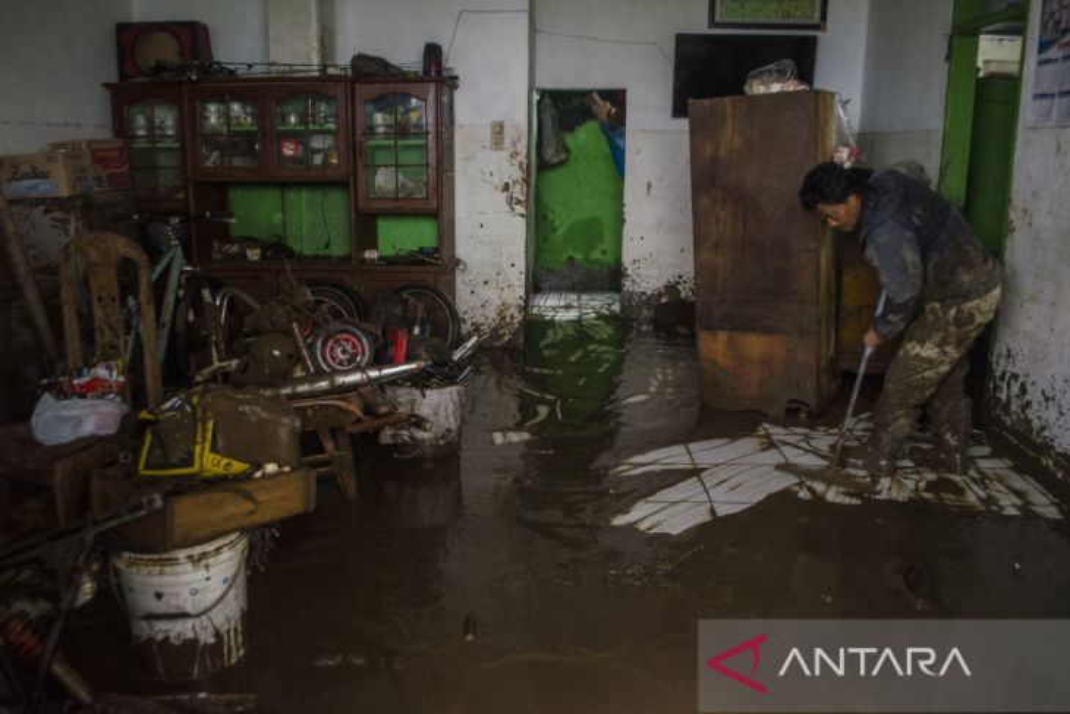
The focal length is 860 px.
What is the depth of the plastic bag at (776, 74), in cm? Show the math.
Edge pixels: (743, 91), (808, 84)
Physical span ≈ 37.1 cm
Apparent span = √((808 - 743)² + (91 - 84)²) = 65 px
Depth = focal length · physical span / apparent span = 860 · 37.1 / 65 = 490.9 cm
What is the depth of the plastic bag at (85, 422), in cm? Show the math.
Edge pixels: (30, 417), (121, 423)
Physical span ≈ 33.2 cm
Apparent span = √((121 - 30)² + (423 - 417)²) = 91 px
Depth = focal length · physical span / apparent span = 860 · 33.2 / 91 = 313.8 cm
